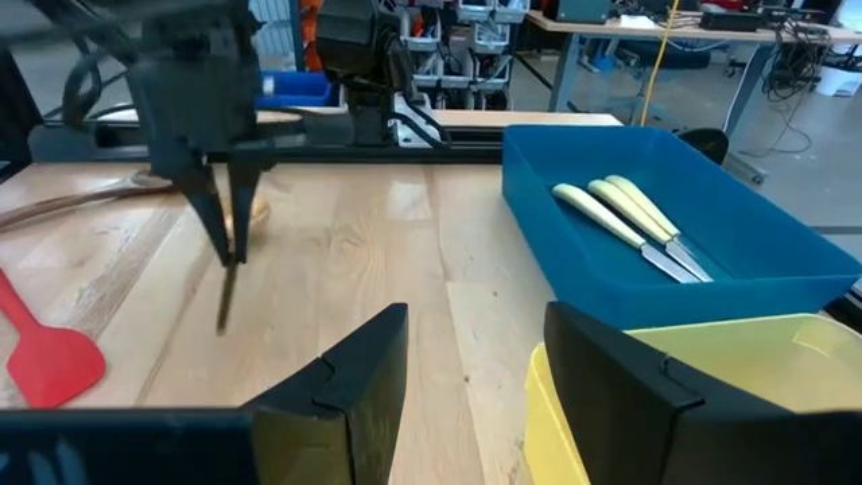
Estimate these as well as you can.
From this camera angle, which side of the pale-handled utensil at (567, 193) should you avoid searching to find the red spatula at (55, 364): right or left?
right

In a left-right mirrored copy of the photo, which side of the red spatula at (55, 364) is the pale-handled utensil at (567, 193) on, left or right?
left

Suppose a haze effect is added that grows stronger toward the bottom of the picture; which of the red spatula at (55, 364) or the pale-handled utensil at (567, 193) looks hazier?
the red spatula

Which half of the frame is the worse place to drop a tool that must not touch the part of the yellow tray at (788, 357), left or right?
right

